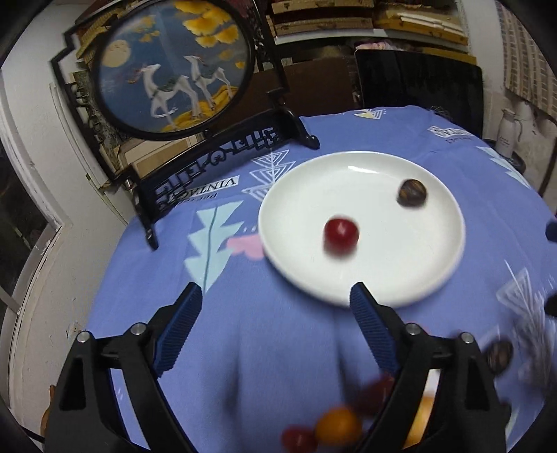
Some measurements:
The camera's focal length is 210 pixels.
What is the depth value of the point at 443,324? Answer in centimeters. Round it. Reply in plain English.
The depth of the point at 443,324 is 14 cm.

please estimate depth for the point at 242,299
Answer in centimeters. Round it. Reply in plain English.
The camera sees the point at 242,299 at a depth of 23 cm.

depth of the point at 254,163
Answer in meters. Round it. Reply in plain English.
The point at 254,163 appears at a camera distance of 0.44 m.

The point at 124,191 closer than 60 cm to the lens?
No.

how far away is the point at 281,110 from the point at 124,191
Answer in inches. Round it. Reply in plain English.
The 3D distance between the point at 124,191 and the point at 281,110 comes to 52 in.

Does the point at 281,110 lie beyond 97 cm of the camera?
No.

